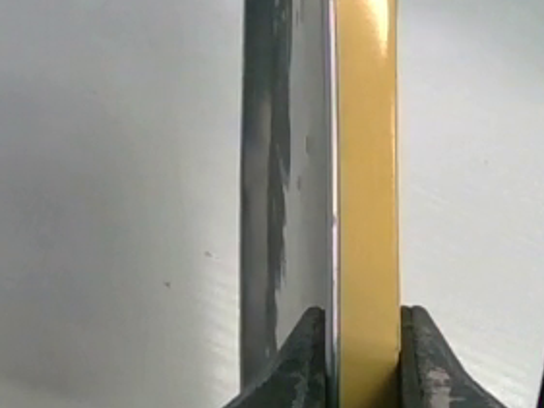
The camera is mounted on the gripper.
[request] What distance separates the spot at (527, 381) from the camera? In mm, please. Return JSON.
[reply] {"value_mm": 367}
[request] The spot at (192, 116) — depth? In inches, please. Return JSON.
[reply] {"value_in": 14.3}
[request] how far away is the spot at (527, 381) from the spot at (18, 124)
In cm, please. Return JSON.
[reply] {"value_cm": 24.3}
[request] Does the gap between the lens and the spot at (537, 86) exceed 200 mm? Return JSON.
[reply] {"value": true}
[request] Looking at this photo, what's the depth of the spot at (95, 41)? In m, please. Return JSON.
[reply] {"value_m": 0.364}
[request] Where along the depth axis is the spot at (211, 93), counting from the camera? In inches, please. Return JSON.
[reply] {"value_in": 14.5}
